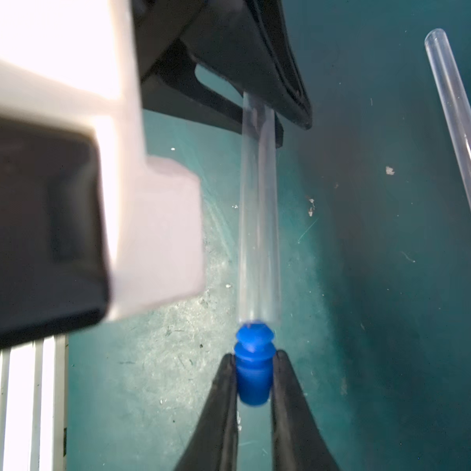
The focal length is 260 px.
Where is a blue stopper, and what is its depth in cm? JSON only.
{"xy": [254, 381], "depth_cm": 8.6}
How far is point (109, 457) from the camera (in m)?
0.181
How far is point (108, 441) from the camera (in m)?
0.184
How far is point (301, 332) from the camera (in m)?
0.179
